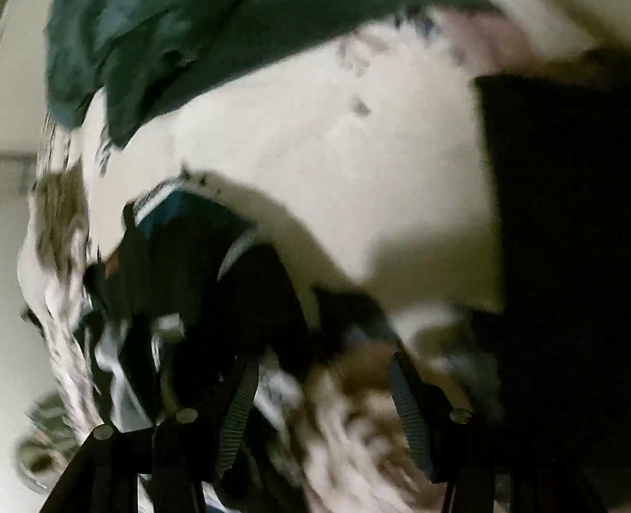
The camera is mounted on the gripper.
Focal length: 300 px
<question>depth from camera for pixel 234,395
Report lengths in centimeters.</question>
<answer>9.1</answer>
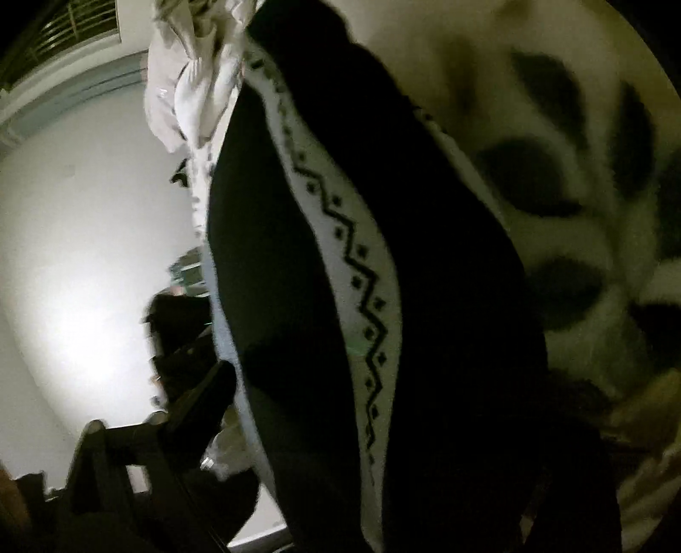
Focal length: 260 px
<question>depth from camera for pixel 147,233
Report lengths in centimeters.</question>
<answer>153.5</answer>
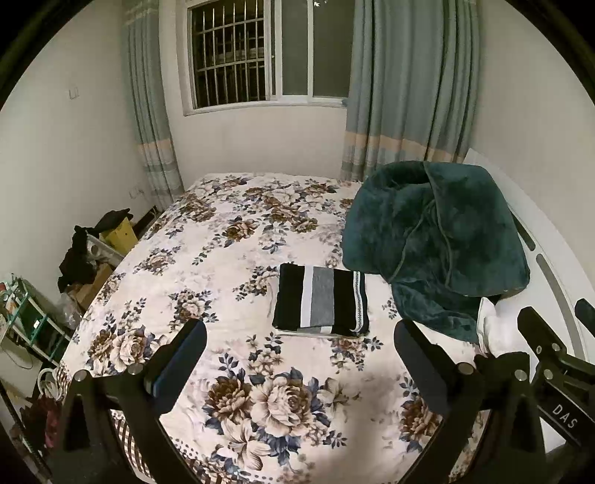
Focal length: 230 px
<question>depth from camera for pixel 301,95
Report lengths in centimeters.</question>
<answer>132.0</answer>
